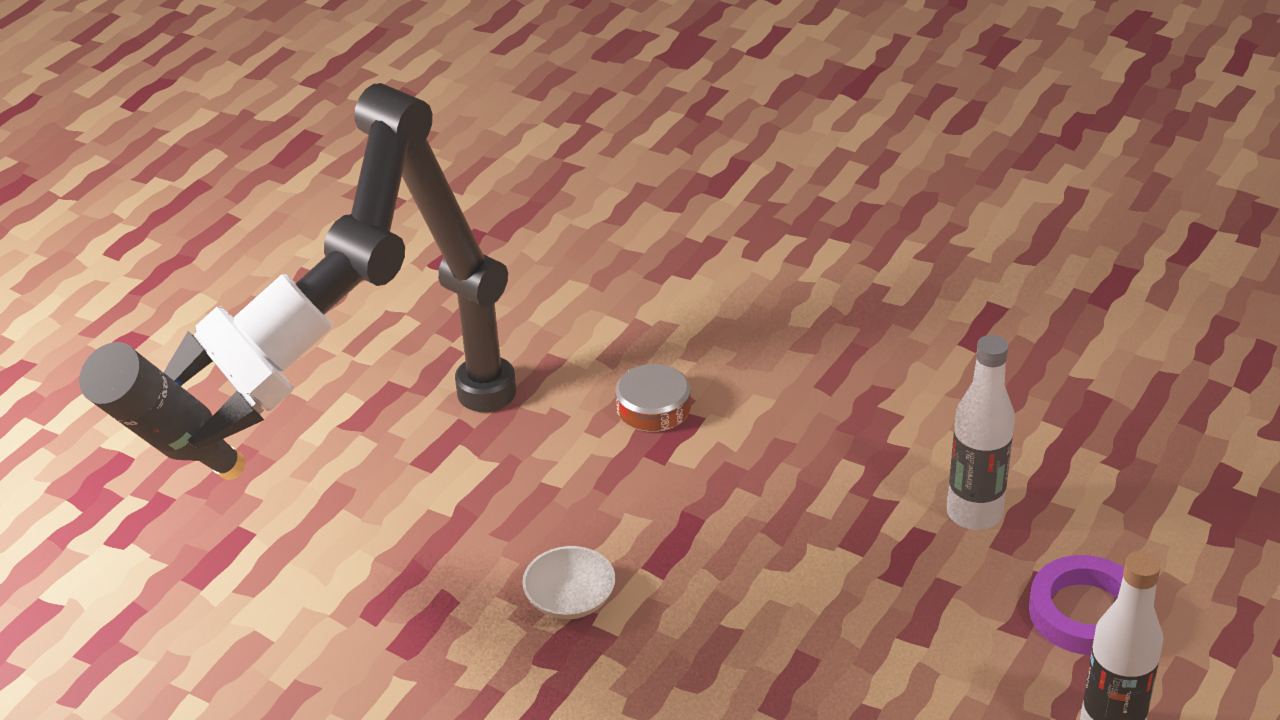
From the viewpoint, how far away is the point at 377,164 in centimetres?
186.6

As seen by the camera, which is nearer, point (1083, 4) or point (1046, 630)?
point (1046, 630)

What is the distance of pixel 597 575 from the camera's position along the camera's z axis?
2006mm

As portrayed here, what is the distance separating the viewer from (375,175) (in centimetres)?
186.0

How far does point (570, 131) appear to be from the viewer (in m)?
2.65

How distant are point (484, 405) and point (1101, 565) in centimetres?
70.6

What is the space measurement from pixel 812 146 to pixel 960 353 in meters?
0.46

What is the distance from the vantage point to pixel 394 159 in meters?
1.88

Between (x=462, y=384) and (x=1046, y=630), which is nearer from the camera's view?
(x=1046, y=630)

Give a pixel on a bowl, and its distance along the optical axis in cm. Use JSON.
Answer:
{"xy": [569, 582], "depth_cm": 201.0}

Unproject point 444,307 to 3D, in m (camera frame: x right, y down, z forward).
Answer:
(-0.239, -0.064, 2.370)

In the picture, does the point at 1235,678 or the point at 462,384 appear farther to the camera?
the point at 462,384

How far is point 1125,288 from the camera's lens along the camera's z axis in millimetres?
2351

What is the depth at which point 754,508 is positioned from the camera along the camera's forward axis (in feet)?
6.85

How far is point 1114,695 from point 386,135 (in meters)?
0.86

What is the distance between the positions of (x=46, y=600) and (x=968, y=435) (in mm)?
970

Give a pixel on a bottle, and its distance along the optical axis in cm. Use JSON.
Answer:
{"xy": [982, 442], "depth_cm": 197.1}

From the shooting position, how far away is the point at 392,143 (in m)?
1.88

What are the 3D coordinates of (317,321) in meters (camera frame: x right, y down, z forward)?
(-0.301, -0.036, 1.813)
